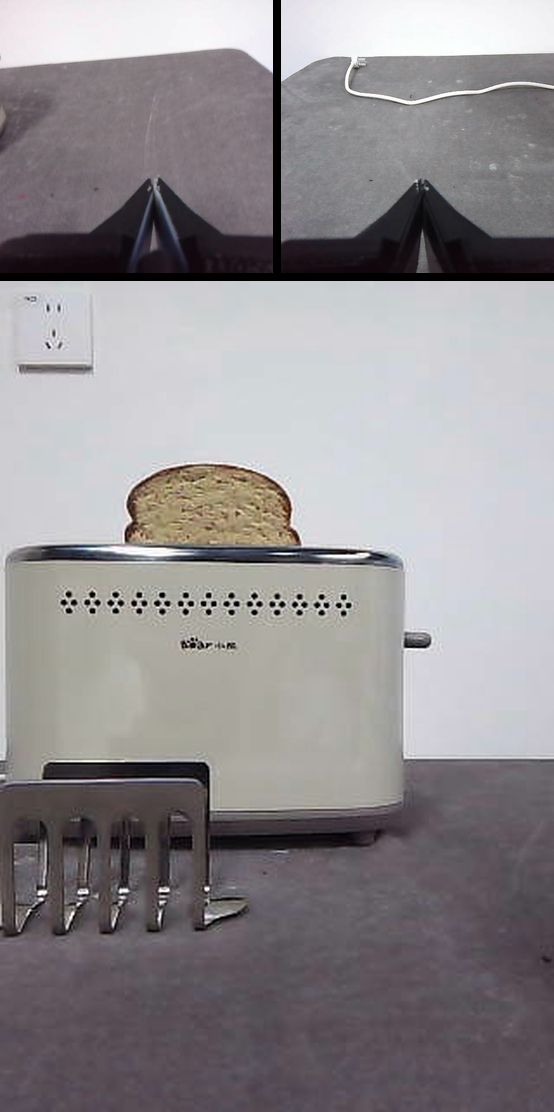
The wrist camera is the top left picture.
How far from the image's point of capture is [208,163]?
1.100 feet

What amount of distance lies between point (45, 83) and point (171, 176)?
1.434 feet

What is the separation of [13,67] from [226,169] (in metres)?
0.68

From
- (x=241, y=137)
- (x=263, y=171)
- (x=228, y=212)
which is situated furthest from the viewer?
(x=241, y=137)

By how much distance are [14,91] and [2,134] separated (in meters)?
0.19

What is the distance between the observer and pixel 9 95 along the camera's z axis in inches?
23.18

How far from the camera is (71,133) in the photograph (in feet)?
1.42

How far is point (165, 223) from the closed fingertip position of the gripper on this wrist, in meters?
0.03

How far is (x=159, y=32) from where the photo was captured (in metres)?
0.71

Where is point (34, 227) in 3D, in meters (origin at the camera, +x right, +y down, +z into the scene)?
(-0.107, 0.097, 0.281)

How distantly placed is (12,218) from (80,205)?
2.89 inches

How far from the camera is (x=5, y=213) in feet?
0.99

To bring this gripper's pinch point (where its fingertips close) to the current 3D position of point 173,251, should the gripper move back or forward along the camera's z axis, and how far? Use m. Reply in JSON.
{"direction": "back", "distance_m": 0.040}

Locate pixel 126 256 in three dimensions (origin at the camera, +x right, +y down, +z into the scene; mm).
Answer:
(-2, 30, 65)

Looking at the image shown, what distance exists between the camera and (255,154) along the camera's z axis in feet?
1.11

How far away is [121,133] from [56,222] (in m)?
0.18

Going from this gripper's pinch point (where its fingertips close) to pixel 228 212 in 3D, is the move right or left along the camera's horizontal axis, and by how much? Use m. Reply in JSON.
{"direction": "right", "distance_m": 0.089}

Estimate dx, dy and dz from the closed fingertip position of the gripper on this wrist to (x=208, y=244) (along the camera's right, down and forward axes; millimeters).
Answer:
(6, -6, -68)

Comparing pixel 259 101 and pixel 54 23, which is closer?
pixel 259 101

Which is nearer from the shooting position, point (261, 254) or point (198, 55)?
point (261, 254)

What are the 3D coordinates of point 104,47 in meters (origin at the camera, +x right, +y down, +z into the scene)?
(-0.089, -0.254, 0.734)

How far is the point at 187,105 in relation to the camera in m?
0.47

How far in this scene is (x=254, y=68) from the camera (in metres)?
0.59

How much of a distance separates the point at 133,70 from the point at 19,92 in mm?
268

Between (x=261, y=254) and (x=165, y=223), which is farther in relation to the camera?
(x=165, y=223)

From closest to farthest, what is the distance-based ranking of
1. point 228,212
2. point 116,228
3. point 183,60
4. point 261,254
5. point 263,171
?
point 261,254 → point 116,228 → point 228,212 → point 263,171 → point 183,60

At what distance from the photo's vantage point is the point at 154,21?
696mm
